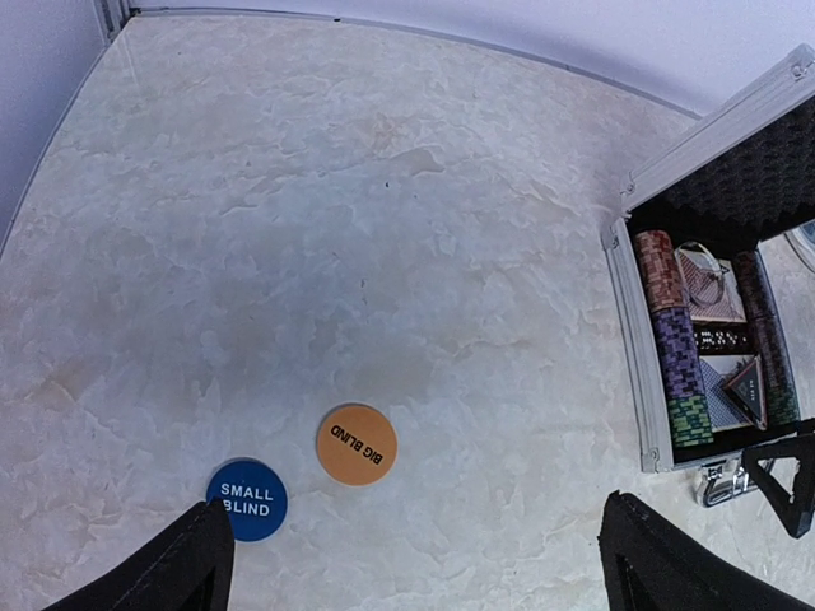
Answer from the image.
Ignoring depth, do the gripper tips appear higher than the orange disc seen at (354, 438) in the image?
Nope.
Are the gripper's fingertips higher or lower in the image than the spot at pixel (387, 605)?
Higher.
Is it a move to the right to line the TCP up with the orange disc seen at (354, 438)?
Nope.
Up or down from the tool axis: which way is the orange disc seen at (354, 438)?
Down.
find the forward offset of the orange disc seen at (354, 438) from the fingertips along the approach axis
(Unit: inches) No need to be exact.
About 5 inches.
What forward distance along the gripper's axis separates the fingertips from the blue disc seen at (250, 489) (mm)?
About 105 millimeters.
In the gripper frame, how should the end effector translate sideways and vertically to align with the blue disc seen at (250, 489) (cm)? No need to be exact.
Left by 9 centimeters, down by 11 centimeters.
